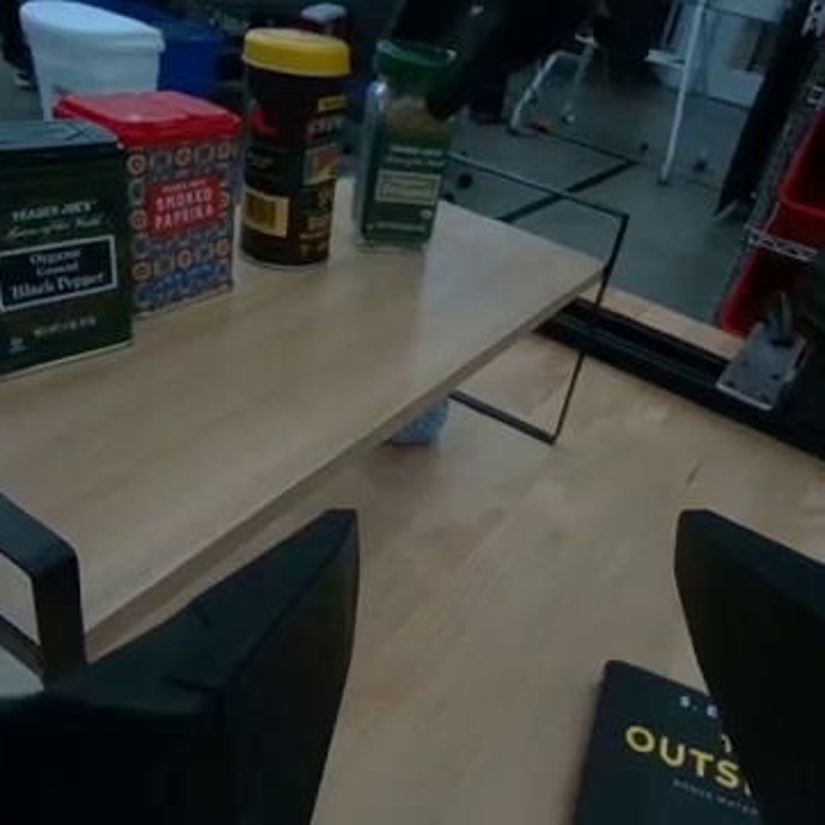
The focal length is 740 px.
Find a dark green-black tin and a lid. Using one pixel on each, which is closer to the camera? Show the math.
Dark green-black tin: at (26, 179), depth ≈ 23.8 cm
Lid: at (280, 49), depth ≈ 33.7 cm
Depths: 23.8 < 33.7
Answer: dark green-black tin
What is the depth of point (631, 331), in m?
0.716
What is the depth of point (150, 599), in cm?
21.0
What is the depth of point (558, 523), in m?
0.496
